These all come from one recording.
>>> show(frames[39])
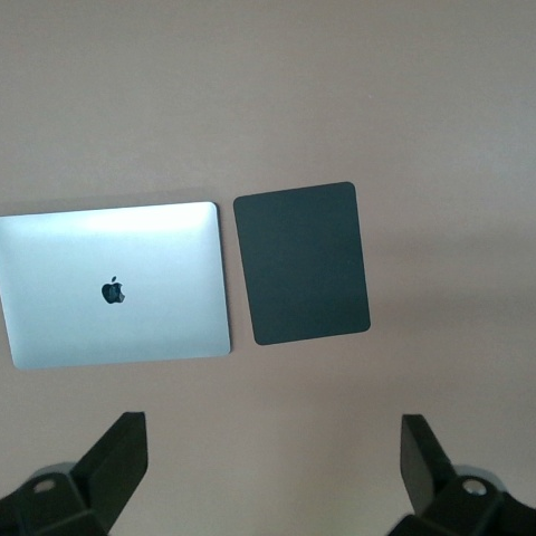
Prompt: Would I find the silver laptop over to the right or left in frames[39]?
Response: Left.

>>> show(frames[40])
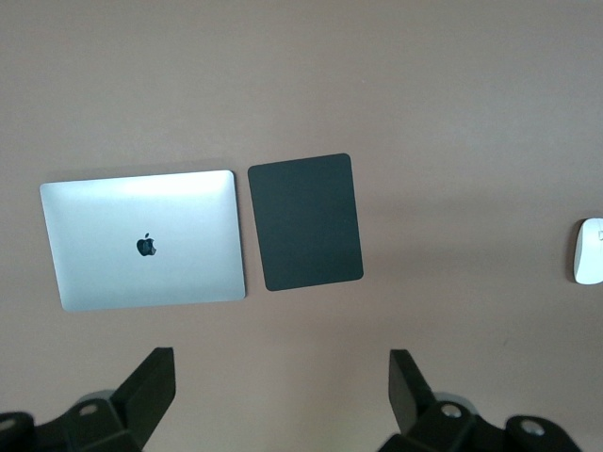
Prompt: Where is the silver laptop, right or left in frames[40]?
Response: Left.

